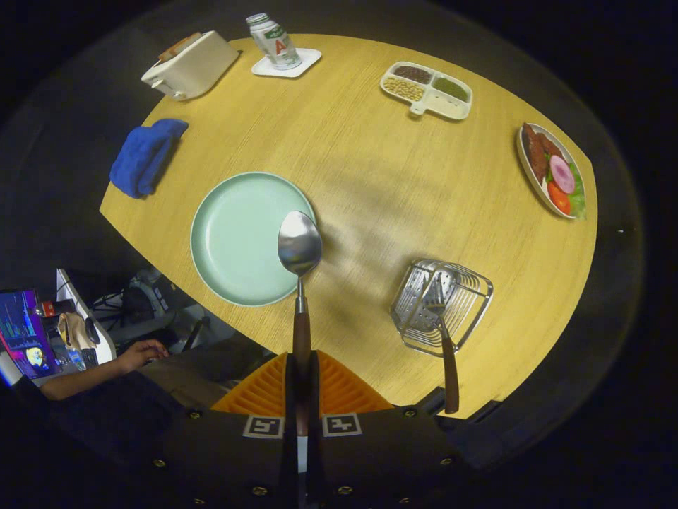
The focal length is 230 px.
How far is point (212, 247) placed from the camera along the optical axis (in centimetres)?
32.3

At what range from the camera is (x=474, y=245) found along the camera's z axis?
0.293 m

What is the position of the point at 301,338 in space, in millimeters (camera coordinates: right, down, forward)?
(-23, 63, 139)

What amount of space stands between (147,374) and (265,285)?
0.298 metres

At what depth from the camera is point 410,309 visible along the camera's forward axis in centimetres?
29.4

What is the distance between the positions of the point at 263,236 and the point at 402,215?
0.656 ft

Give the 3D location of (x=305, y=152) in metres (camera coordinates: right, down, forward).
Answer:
(-0.046, -0.180, 0.321)

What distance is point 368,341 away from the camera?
1.041 ft

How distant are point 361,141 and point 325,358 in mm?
328

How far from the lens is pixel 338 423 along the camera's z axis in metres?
0.062

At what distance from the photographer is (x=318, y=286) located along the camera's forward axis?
32.1 centimetres

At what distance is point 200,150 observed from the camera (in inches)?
13.21

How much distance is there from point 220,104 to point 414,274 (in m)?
0.511

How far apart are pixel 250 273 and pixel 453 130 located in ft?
1.373

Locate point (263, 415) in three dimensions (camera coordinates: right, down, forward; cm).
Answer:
(-2.8, 7.6, 7.0)

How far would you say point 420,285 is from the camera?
288 millimetres

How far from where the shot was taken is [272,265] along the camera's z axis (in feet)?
1.044

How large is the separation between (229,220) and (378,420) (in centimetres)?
34.1
